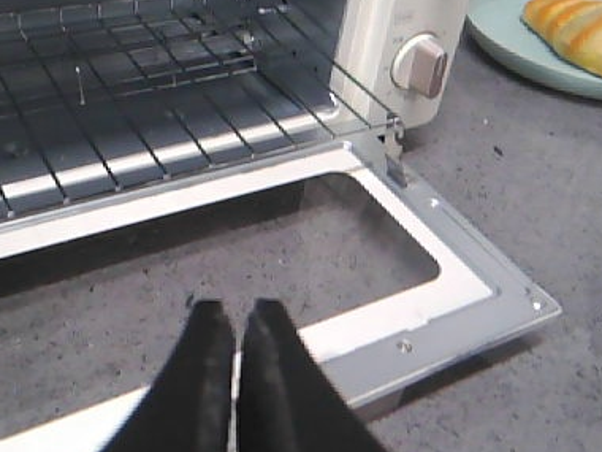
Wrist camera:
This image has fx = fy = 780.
(1) If I'm looking through this camera, how far away is the surface at (257, 310) (m)? Answer in a sentence.
Solution: From the lens, the surface at (257, 310) is about 0.111 metres away.
(2) Where along the depth axis is the surface at (133, 335), counting from the camera (m)? Answer in a sentence.
Solution: The distance from the camera to the surface at (133, 335) comes out to 0.368 metres.
(3) How far is the surface at (257, 310) from the surface at (411, 427) (m)? Answer in a sentence.
Solution: Going straight from the surface at (257, 310) to the surface at (411, 427) covers 0.259 metres.
(4) Please report the distance between the lens and the surface at (411, 205). Give it in m. Answer in a sentence.
Solution: The surface at (411, 205) has a depth from the camera of 0.414 metres.
(5) distance camera the surface at (284, 221)
Give it in m. Answer in a sentence.
Solution: The camera sees the surface at (284, 221) at a depth of 0.445 metres.
(6) If I'm looking through this camera, how far away is the surface at (411, 427) (m)? Answer in a sentence.
Solution: Judging by eye, the surface at (411, 427) is 0.354 metres from the camera.
